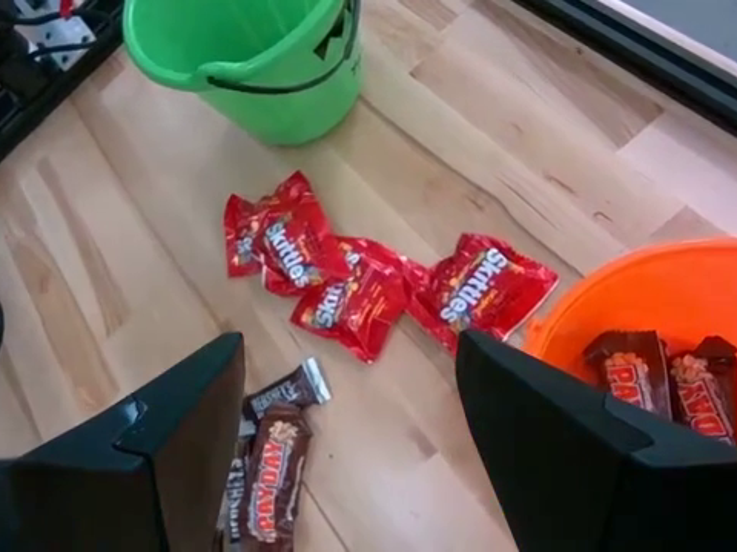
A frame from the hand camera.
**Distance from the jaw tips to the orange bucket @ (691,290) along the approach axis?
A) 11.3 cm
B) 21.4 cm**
A

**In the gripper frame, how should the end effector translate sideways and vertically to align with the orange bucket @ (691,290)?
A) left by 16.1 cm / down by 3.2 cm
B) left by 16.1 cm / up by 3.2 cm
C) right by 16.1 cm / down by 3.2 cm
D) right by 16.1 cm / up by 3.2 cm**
C

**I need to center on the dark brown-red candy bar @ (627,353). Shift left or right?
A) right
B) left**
A

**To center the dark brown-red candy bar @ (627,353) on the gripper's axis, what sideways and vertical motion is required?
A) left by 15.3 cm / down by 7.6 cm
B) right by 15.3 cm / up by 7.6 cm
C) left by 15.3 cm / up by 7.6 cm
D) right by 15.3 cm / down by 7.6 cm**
D

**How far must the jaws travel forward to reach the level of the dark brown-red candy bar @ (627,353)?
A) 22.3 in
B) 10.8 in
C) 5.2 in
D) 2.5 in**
C

